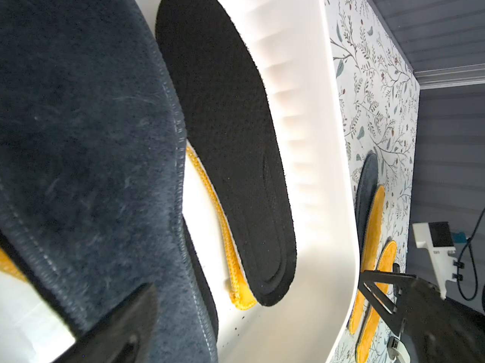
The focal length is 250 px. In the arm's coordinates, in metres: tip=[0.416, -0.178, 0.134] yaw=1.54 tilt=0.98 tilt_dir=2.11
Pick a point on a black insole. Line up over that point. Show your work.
Black insole: at (211, 67)
Where the gripper would land: (175, 247)
Gap right in the picture ≈ 0.030 m
Gap up in the picture ≈ 0.103 m
Picture right, in the arm's axes = (cos(yaw), sin(yaw)) = (cos(1.54), sin(1.54)) = (0.031, 1.000)
Picture up, in the arm's axes = (-sin(yaw), cos(yaw)) = (-1.000, 0.031)
Move = gap right · picture right + gap up · picture up = 0.030 · (0.031, 1.000) + 0.103 · (-1.000, 0.031) = (-0.102, 0.033) m
New position = tip + move = (0.416, -0.178) + (-0.102, 0.033) = (0.314, -0.145) m
Distance to move = √((-0.102)² + 0.033²) = 0.107 m
Lined up to begin with (within 0.02 m)? 0.107 ≥ 0.02, so no
